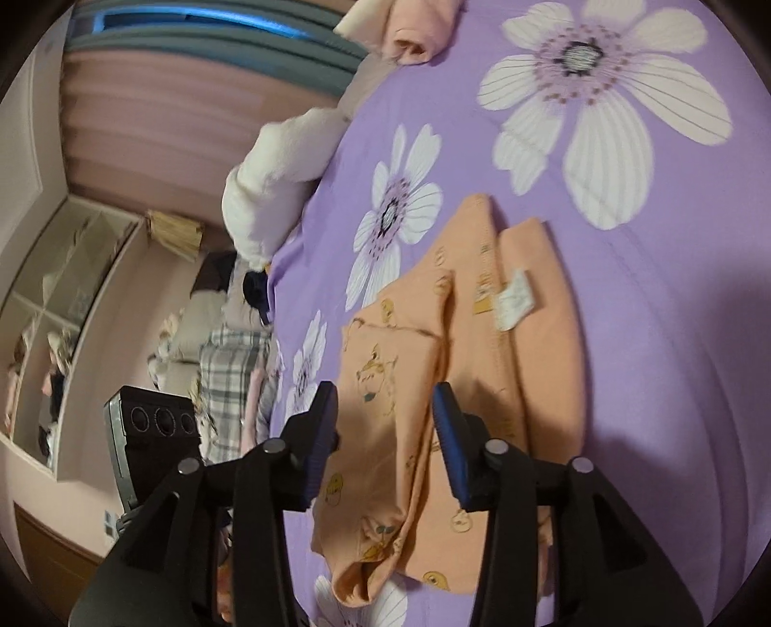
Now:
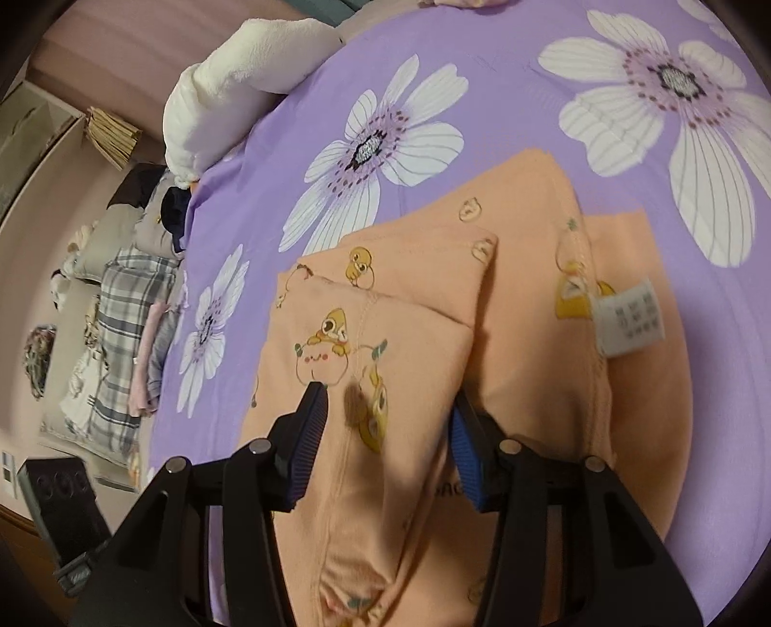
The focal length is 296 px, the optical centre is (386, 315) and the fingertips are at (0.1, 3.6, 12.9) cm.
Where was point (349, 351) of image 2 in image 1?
[384, 368]
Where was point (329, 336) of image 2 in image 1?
[375, 362]
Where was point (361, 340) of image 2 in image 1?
[387, 359]
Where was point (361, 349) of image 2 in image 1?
[387, 365]
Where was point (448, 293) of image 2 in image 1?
[427, 319]
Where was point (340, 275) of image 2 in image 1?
[379, 321]
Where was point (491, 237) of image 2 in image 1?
[447, 274]
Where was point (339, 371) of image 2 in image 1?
[380, 382]
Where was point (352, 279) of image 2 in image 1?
[385, 321]
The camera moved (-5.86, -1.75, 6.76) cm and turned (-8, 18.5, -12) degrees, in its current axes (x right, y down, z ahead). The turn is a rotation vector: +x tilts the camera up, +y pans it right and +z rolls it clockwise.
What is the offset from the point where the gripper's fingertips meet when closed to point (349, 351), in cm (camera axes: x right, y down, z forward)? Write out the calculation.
Match in image 1: (384, 368)
Lens distortion: small
With the camera's turn undone = (384, 368) rotated by (8, -18.5, 12) degrees = (279, 316)
Parallax in x = 279 - 349 = -70 px
Pixels from centre = 279 - 386 = -107 px
Depth = (focal length · move right - pixels from centre · move ahead) / parallax = (296 · (-5.86) - (-107) · 6.76) / (-70) = (-1734.56 - (-723.32)) / (-70) = -1011.24 / (-70) = 14.4 cm
Right of the camera = (x - centre x) · depth / focal length = (349 - 386) · 14.4 / 296 = -1.8 cm
Down from the camera = (y - centre y) · depth / focal length = (351 - 315) · 14.4 / 296 = 1.8 cm
From the fingertips = (right, down, depth) - fingertips = (-1.8, 1.8, 14.4) - (0.1, 3.6, 12.9) = (-1.9, -1.8, 1.5) cm
Between the fingers? no
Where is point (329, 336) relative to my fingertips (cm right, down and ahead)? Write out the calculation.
Match in image 1: (375, 362)
Lens distortion: small
With the camera's turn undone = (375, 362) rotated by (8, -18.5, 12) degrees = (270, 308)
Parallax in x = 270 - 329 = -59 px
Pixels from centre = 270 - 386 = -116 px
Depth = (focal length · move right - pixels from centre · move ahead) / parallax = (296 · (-5.86) - (-116) · 6.76) / (-59) = (-1734.56 - (-784.16)) / (-59) = -950.4 / (-59) = 16.1 cm
Right of the camera = (x - centre x) · depth / focal length = (329 - 386) · 16.1 / 296 = -3.1 cm
Down from the camera = (y - centre y) · depth / focal length = (336 - 315) · 16.1 / 296 = 1.1 cm
From the fingertips = (right, down, depth) - fingertips = (-3.1, 1.1, 16.1) - (0.1, 3.6, 12.9) = (-3.2, -2.5, 3.2) cm
Between the fingers? no
